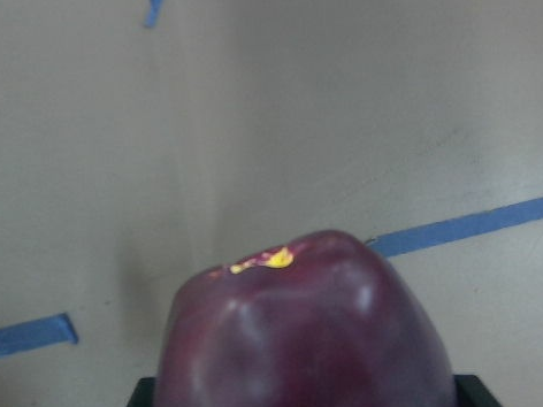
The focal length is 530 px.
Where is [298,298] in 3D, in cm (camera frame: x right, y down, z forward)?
(0.7, 2.5, 14.1)

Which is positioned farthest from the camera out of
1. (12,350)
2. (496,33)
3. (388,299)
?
(496,33)

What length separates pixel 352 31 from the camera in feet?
0.710

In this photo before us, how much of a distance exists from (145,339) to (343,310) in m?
0.090

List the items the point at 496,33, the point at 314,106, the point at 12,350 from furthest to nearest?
the point at 496,33
the point at 314,106
the point at 12,350

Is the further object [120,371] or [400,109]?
[400,109]

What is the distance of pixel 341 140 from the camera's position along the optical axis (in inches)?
8.58

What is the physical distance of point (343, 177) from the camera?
0.219 m

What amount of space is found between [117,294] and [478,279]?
15.6 centimetres

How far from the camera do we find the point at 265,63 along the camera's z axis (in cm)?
20.7

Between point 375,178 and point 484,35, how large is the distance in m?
0.082

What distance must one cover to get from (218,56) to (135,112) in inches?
1.48

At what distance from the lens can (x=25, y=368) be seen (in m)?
0.188

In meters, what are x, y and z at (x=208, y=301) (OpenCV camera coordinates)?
(-0.018, 0.028, 0.150)

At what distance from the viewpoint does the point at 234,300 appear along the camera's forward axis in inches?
5.54

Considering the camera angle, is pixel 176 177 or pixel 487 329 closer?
pixel 176 177

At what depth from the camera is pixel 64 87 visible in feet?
0.610

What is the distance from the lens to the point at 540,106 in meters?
0.246

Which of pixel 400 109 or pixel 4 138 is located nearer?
pixel 4 138

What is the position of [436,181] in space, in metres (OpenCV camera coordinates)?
(0.071, -0.010, 0.232)

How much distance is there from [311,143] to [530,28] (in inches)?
4.66

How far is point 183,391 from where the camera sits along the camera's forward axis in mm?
128

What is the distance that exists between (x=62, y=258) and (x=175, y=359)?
77 millimetres
